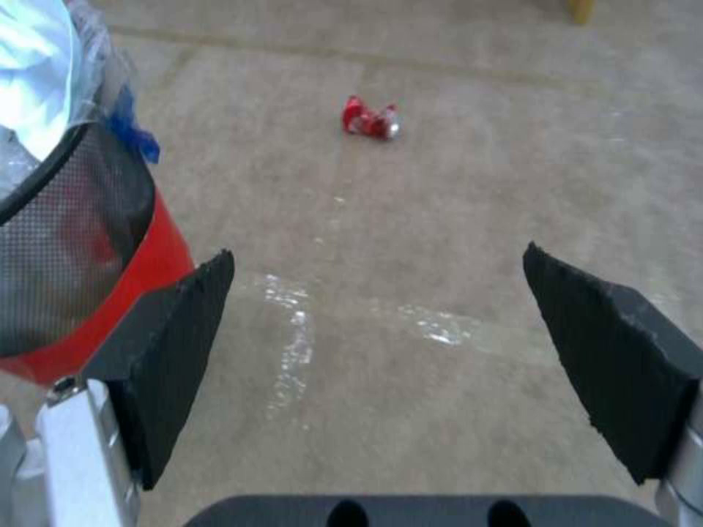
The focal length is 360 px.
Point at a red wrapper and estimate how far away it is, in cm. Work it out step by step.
Pixel: (371, 118)
Edge pixels: (342, 111), (399, 126)
Span in pixels = √((399 - 342)² + (126 - 111)²) = 59 px
Physical span ≈ 12.5 cm
Distance from the camera = focal length × physical span / span in pixels = 360 × 12.5 / 59 = 76.3 cm
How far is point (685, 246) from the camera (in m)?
0.616
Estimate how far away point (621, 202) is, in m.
0.673
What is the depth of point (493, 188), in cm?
70.0
